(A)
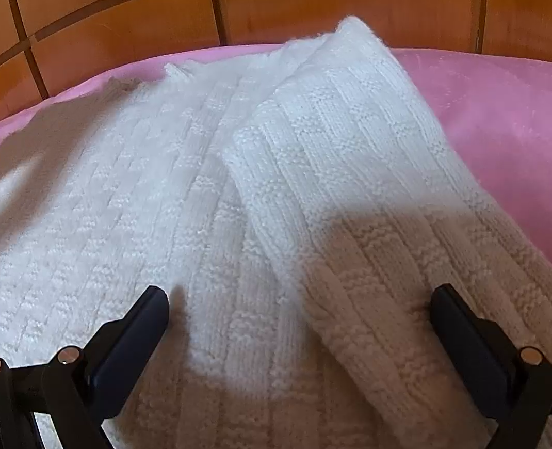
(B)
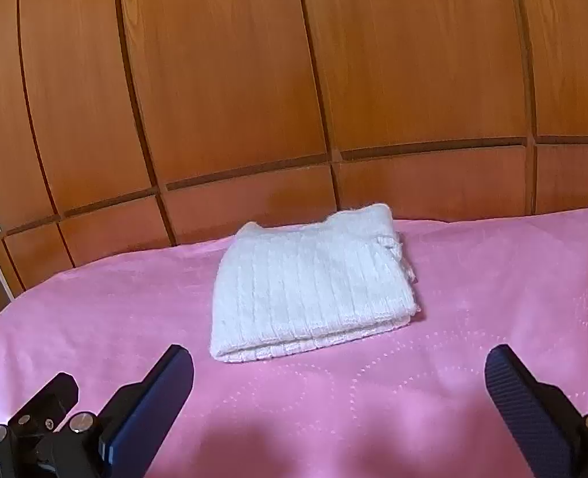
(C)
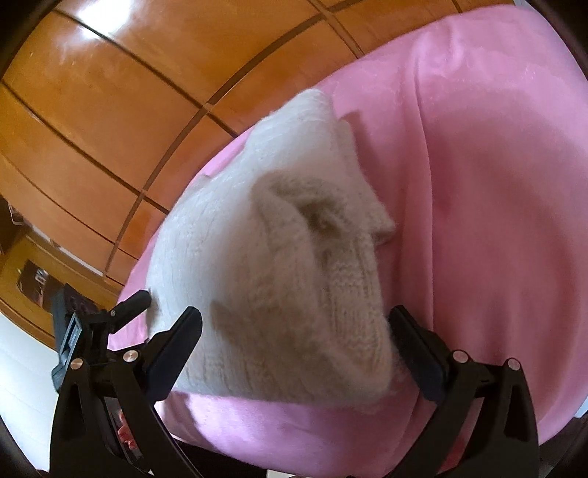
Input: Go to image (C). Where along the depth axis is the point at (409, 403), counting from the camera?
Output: Maybe 7.8 centimeters.
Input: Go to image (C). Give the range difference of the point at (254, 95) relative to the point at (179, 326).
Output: That's about 36.3 centimeters.
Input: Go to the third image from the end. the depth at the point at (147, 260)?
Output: Maybe 13.8 centimeters.
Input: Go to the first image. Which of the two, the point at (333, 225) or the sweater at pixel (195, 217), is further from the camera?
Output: My answer is the sweater at pixel (195, 217).
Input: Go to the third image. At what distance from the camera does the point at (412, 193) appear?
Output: The point at (412, 193) sits about 12.2 centimeters away.
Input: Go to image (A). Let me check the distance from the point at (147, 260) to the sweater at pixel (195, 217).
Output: I'd say 3.2 centimeters.
